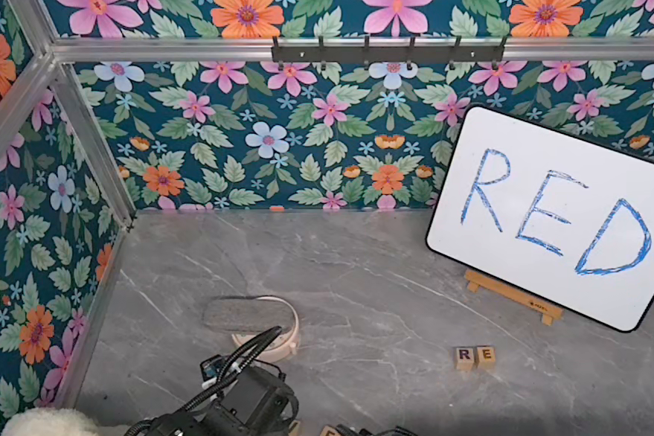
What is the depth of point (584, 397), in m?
0.951
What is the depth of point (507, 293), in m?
1.034
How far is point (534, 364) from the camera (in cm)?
99.1
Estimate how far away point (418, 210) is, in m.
1.255
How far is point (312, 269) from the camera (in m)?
1.134
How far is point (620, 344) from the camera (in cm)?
101.7
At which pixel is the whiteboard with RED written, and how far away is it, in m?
(596, 232), 0.936 m
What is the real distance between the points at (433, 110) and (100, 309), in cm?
78.8
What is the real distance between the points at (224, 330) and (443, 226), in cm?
45.6
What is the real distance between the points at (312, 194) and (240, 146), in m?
0.194
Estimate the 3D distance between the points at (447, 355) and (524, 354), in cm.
14.1
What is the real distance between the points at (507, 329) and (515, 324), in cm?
2.6
